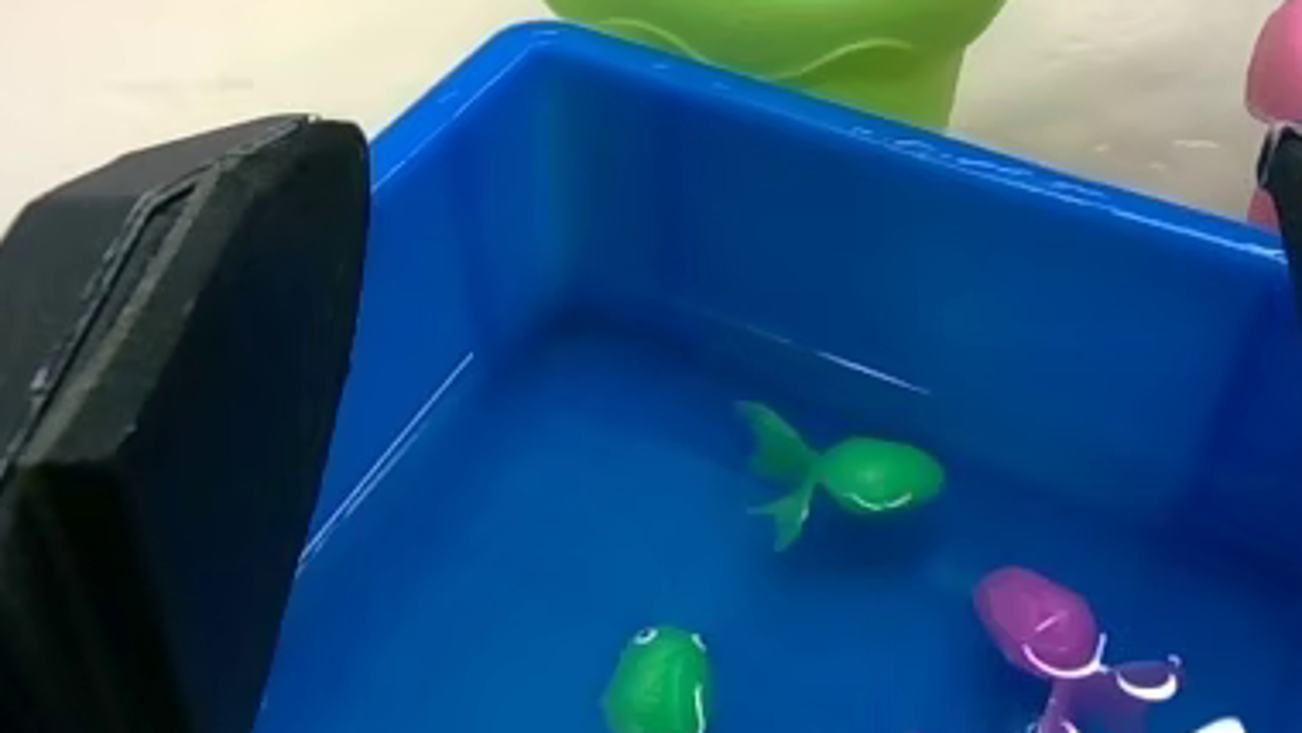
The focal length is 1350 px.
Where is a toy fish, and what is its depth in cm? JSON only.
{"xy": [878, 477], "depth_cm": 26.2}
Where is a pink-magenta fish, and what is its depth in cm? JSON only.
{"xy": [1046, 631], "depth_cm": 23.8}
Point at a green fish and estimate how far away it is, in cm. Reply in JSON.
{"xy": [659, 683], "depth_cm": 22.7}
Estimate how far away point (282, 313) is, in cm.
7.7
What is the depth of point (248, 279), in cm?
7.2
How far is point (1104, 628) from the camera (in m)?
0.245
